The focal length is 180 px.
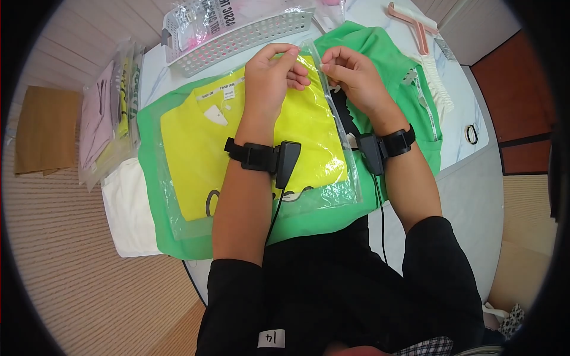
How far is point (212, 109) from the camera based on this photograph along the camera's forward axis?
30.0 centimetres

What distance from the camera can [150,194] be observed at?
322 mm

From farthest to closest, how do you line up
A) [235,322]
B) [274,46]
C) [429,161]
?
[429,161] → [274,46] → [235,322]

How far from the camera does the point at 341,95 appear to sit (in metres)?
0.301

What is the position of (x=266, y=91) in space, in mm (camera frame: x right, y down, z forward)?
(-21, -106, 213)

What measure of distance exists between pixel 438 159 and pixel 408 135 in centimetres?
14.4

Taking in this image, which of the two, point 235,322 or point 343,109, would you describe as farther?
point 343,109

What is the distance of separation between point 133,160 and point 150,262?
81.5cm

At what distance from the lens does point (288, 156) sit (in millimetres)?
253

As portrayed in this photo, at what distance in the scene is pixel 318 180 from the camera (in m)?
0.287

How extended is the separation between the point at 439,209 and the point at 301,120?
0.285m

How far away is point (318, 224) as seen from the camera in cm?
29.9

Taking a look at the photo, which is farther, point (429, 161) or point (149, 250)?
point (149, 250)

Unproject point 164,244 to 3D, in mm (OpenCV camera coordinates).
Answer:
(-256, 148, 315)

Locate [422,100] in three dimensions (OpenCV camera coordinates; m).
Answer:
(0.280, -0.152, 0.266)

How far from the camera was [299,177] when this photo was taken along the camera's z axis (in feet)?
0.961

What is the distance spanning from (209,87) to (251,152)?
0.188 metres

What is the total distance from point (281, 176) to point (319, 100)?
0.138 m

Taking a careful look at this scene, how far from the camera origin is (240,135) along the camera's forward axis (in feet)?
0.766

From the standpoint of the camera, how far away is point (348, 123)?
11.60 inches

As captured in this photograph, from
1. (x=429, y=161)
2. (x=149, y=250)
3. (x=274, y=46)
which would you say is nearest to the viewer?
(x=274, y=46)

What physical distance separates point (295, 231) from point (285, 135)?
163 mm

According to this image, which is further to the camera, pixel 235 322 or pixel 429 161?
pixel 429 161
